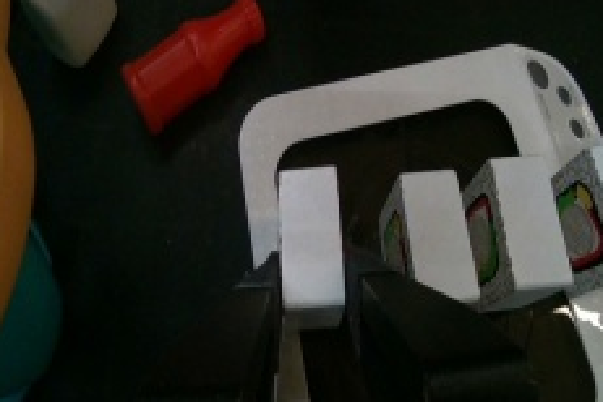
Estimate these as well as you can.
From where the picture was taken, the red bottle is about 20.1 centimetres away.
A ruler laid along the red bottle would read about 7.1 centimetres.
